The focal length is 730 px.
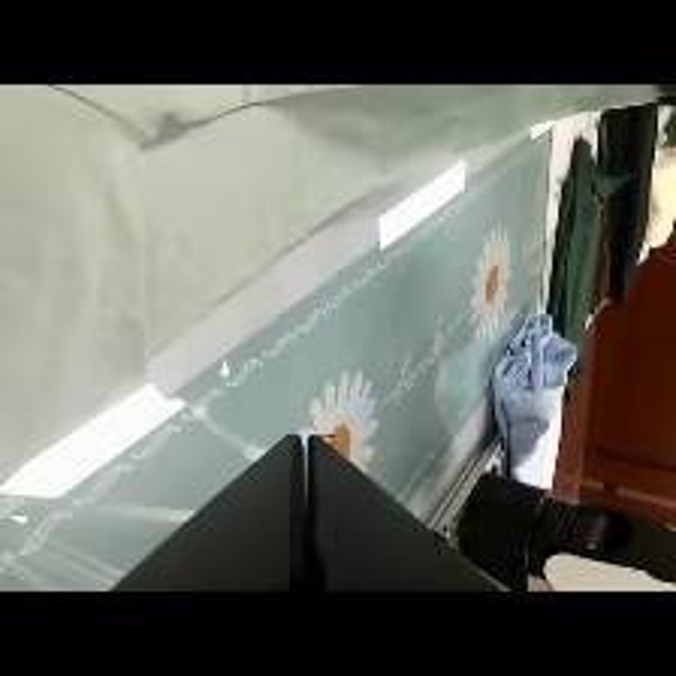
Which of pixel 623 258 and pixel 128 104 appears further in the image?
pixel 623 258

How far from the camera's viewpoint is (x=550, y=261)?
93.6 cm

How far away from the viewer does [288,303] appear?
43.4cm

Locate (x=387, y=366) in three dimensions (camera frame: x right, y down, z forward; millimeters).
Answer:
(57, 13, 569)

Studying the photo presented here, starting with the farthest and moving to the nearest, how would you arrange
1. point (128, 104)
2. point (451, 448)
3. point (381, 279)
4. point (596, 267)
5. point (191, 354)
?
point (596, 267) → point (451, 448) → point (381, 279) → point (191, 354) → point (128, 104)

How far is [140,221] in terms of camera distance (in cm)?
32.2

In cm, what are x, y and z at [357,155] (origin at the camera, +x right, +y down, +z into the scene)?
(2.7, -12.5, 46.7)

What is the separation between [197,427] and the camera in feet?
1.259

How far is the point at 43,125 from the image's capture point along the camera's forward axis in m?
0.271

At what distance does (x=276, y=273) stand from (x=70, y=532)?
18.0cm

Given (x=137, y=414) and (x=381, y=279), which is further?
(x=381, y=279)

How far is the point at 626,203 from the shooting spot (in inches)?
44.68

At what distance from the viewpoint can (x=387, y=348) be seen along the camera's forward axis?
562 millimetres

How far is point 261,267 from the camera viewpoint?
40.5cm

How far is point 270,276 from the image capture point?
414 mm

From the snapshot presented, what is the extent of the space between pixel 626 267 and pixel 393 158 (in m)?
0.803

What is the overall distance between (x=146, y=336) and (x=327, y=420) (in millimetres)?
193

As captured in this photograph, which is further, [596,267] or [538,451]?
[596,267]

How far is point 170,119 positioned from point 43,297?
100 mm

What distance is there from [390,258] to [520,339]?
37.2 cm

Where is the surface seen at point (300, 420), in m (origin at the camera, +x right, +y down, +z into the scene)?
(-0.010, 0.046, 0.471)

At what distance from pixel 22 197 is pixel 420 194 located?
0.352 m

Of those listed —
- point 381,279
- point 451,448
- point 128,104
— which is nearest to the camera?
point 128,104
